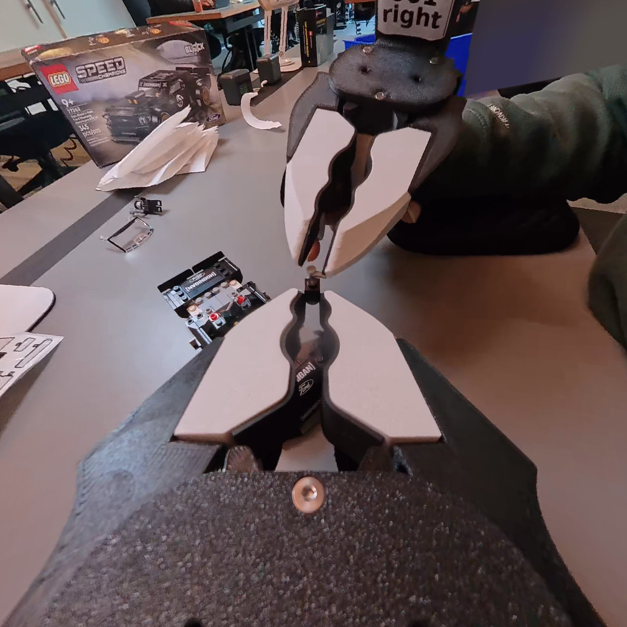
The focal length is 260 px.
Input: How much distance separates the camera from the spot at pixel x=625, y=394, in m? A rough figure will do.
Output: 0.17 metres
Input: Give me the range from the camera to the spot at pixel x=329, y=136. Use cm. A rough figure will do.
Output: 14 centimetres
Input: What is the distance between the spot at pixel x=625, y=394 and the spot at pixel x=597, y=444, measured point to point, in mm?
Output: 46 millimetres
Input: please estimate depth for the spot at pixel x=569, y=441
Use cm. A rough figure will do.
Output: 16 centimetres
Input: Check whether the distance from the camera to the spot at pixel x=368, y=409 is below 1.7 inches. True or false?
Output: False
